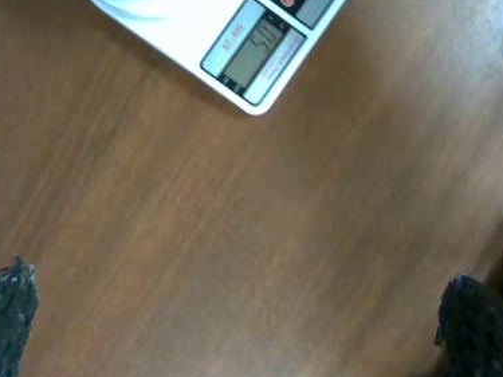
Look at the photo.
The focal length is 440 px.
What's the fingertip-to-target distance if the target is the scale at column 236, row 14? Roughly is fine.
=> roughly 27 cm
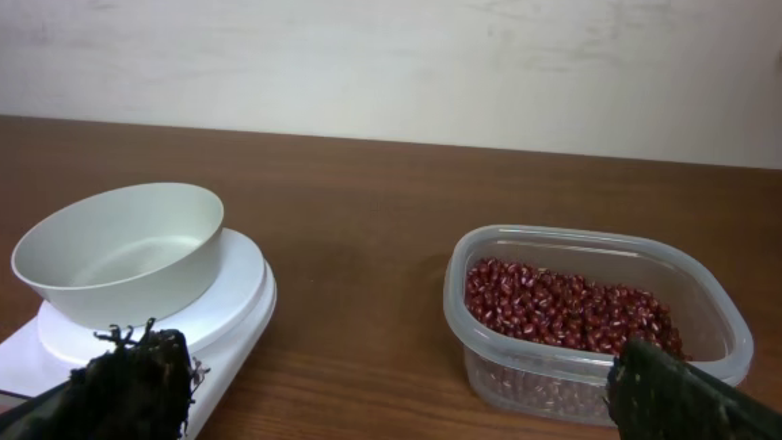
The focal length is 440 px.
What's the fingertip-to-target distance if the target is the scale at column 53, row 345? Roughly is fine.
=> roughly 28 cm
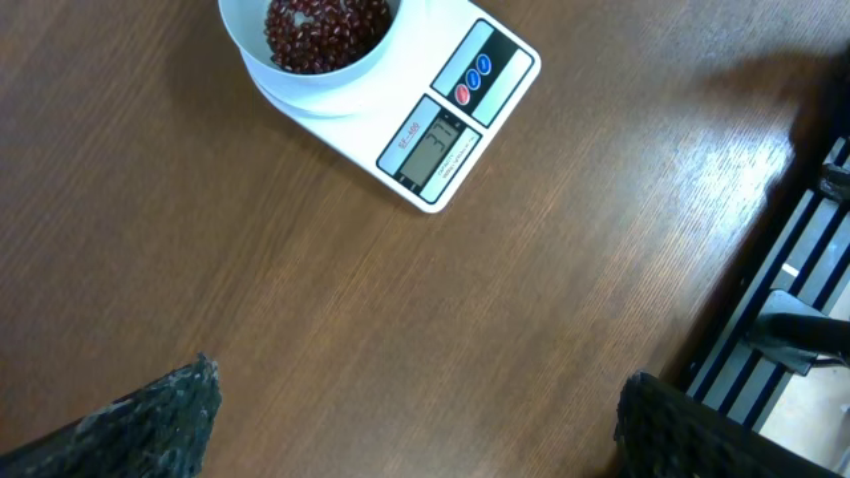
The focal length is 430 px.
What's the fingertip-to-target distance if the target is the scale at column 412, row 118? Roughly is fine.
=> roughly 27 cm
